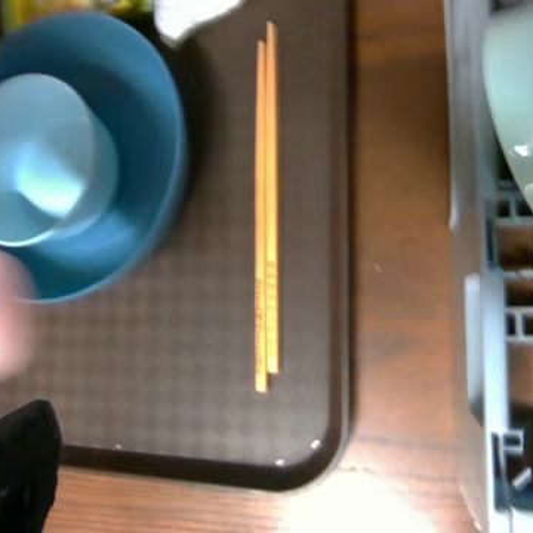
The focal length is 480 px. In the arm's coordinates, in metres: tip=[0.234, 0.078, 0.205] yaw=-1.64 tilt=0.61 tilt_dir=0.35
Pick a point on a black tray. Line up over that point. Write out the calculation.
Black tray: pixel (139, 372)
Spot straight below the gripper: (381, 359)
Gap right in the image ≈ -0.171 m
Gap up in the image ≈ -0.013 m
Image right, in the arm's axes = (cos(yaw), sin(yaw)) = (cos(-1.64), sin(-1.64)) = (-0.069, -0.998)
Image up, in the arm's axes = (-sin(yaw), cos(yaw)) = (0.998, -0.069)
Move = gap right × image right + gap up × image up = -0.171 × (-0.069, -0.998) + (-0.013) × (0.998, -0.069) = (-0.001, 0.172) m
New position = tip + move = (0.234, 0.078) + (-0.001, 0.172) = (0.233, 0.250) m
Distance to move = √((-0.001)² + 0.172²) = 0.172 m
Lined up to begin with (within 0.02 m)? 0.172 ≥ 0.02, so no
